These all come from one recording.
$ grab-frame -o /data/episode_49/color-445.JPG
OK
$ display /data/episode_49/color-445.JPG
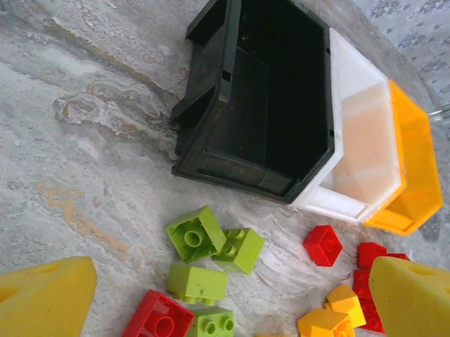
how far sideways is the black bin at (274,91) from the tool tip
0.047m right
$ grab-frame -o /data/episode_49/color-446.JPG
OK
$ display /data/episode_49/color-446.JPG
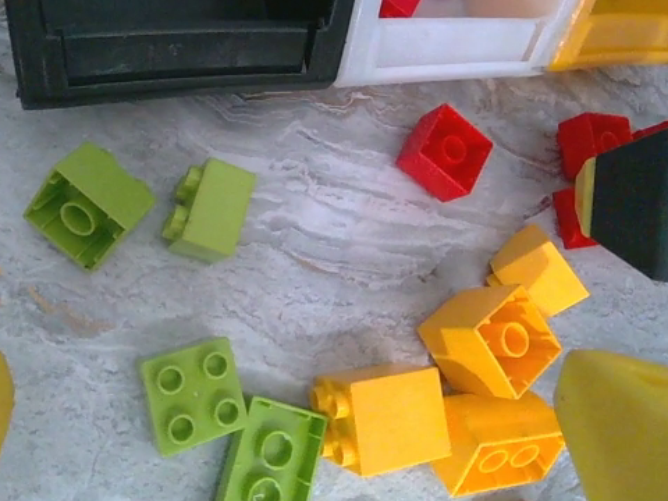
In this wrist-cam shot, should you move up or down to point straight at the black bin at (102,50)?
Up
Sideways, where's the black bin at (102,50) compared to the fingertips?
0.060m left
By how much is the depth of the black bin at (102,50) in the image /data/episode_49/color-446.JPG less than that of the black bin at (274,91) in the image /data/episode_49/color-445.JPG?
0.126m
